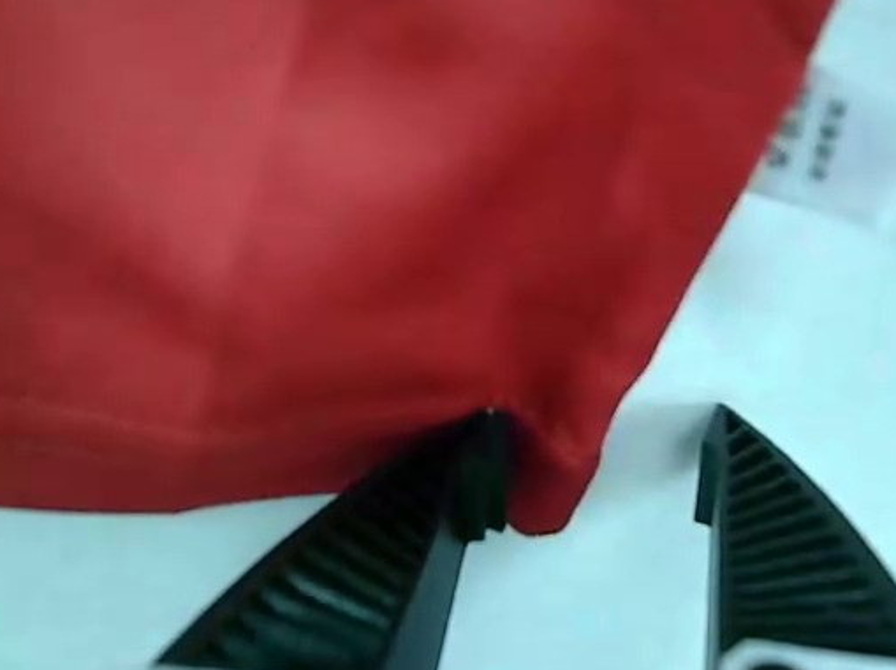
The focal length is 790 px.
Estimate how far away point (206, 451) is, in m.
0.125
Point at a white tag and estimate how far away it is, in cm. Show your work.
Position in the image: (858, 155)
Edge pixels: (835, 214), (877, 93)
Size in pixels = √((877 - 835)² + (214 - 93)²) = 128 px
True size ≈ 1.7 cm
Distance = focal length · true size / size in pixels = 790 · 1.7 / 128 = 10.5 cm
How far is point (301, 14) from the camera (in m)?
0.102
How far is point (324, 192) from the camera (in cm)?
11.0
